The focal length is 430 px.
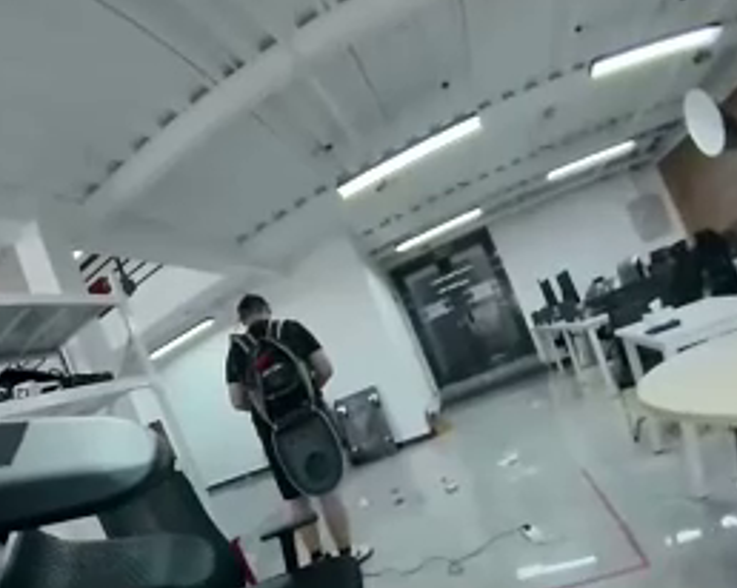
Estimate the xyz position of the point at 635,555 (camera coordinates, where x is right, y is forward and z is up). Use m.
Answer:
(1.115, 1.403, -0.921)

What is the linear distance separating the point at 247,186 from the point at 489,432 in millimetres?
3359

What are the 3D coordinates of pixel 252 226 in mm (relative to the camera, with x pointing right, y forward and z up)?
(-1151, 4473, 721)

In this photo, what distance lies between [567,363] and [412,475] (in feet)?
9.869

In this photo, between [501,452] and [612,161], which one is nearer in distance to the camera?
[501,452]

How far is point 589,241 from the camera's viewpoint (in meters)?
5.651

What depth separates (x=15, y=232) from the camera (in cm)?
209.3

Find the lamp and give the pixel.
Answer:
(709,129)

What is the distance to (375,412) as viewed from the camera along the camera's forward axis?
5147 mm

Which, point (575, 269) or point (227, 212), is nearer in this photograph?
point (227, 212)

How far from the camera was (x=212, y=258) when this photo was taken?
4.176 m

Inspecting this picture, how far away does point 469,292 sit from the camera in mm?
5749

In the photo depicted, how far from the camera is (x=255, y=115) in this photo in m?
2.902

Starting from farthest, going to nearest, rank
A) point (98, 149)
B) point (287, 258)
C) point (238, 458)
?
point (287, 258) > point (238, 458) > point (98, 149)

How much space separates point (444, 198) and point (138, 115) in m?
4.208

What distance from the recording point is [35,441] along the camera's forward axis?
0.336 ft

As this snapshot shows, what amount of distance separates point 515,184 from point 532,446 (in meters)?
3.523

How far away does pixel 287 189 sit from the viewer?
4.104 meters
